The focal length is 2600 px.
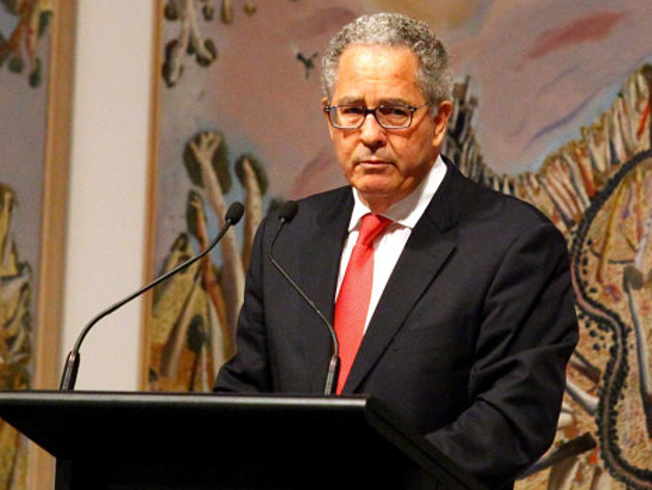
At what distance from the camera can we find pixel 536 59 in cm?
848

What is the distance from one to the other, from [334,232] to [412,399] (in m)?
0.70

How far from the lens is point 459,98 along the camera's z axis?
860 cm

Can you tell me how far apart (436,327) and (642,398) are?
2.45m

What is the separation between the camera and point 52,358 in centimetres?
948

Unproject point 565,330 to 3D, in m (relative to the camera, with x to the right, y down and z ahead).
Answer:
(0.52, 0.19, 5.66)

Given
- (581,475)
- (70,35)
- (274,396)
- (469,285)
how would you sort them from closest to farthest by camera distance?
(274,396), (469,285), (581,475), (70,35)

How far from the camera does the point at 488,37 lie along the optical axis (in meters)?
8.61

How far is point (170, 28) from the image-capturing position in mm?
9478

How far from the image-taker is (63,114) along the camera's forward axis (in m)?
9.62

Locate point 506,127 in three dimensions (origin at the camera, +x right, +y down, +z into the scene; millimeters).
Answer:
(593, -386, 8500)

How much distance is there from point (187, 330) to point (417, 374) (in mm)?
3689

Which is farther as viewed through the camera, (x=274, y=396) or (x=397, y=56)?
(x=397, y=56)

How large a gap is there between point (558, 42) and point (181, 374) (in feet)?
6.13

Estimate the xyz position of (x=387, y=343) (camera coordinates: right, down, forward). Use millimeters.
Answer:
(134, 214, 5647)

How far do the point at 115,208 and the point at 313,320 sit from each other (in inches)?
149

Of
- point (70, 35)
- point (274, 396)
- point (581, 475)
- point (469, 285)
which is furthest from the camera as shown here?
point (70, 35)

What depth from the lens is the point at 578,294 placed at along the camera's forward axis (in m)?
8.20

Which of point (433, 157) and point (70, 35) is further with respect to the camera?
point (70, 35)

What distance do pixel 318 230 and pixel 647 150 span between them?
6.89 feet

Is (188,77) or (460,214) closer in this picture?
(460,214)

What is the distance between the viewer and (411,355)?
18.5ft

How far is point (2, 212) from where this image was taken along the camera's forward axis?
9299mm
